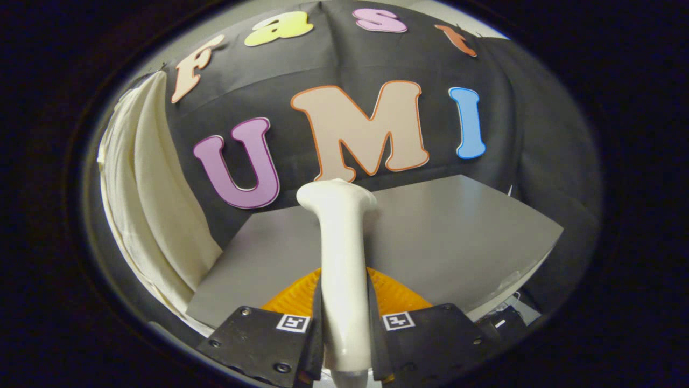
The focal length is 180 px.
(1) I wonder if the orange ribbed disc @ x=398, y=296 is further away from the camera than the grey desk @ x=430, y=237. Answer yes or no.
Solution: No.
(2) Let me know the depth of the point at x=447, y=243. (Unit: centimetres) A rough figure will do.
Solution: 20cm.
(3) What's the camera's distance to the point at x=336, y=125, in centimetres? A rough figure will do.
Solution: 41cm.
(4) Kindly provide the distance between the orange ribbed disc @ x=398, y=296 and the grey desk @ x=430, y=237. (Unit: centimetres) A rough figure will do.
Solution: 15cm.
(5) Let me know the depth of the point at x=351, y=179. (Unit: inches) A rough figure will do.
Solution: 19in.
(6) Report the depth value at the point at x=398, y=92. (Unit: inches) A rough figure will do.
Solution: 15in.
